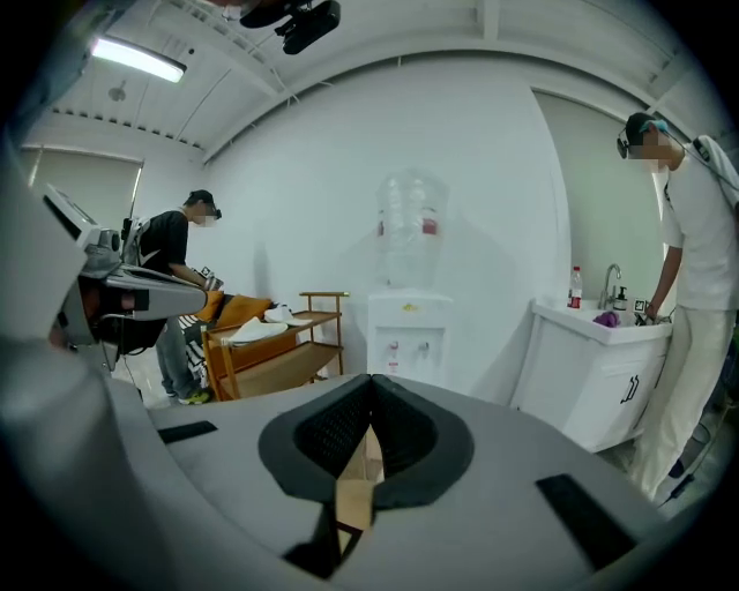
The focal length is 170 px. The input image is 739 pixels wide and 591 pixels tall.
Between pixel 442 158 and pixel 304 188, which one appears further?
pixel 304 188

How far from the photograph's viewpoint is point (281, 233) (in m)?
1.333

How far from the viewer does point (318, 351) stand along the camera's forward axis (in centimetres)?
102.5

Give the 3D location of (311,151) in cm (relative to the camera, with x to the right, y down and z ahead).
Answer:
(-49.1, -114.8, 117.1)

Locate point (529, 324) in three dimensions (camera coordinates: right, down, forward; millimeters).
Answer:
(870, 188, 750)

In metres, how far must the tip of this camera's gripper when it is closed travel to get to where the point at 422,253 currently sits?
0.572

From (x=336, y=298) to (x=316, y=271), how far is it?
0.982 ft

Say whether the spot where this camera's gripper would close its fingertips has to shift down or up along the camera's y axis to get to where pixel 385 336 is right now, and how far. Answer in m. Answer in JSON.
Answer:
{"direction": "down", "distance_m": 0.111}

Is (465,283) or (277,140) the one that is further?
(277,140)

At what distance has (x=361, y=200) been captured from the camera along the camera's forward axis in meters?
1.053

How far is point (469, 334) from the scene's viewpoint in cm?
88.3

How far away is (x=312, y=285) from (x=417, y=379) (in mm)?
953

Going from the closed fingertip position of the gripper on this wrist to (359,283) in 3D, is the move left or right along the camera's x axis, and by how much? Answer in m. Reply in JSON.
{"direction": "left", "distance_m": 0.064}

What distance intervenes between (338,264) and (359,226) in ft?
0.939

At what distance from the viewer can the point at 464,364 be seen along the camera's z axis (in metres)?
0.901

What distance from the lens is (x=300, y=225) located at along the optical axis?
4.094 feet

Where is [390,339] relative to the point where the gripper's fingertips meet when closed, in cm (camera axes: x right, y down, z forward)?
(8.0, 12.5, 50.5)

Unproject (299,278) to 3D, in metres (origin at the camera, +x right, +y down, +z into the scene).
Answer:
(-0.549, -0.092, 1.287)

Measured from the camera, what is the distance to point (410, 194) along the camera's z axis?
0.609 metres

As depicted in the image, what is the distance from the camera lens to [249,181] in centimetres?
149.8

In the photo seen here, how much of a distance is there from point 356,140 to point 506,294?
140.4cm

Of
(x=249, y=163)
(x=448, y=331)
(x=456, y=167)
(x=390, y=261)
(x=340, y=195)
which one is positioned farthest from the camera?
(x=249, y=163)

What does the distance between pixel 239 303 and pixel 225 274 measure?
32.01 inches

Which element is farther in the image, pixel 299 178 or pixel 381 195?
pixel 299 178

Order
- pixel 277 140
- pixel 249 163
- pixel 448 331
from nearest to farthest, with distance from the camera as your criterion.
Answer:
pixel 448 331, pixel 277 140, pixel 249 163

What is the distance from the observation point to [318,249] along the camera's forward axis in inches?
47.34

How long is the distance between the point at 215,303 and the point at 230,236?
2.602 ft
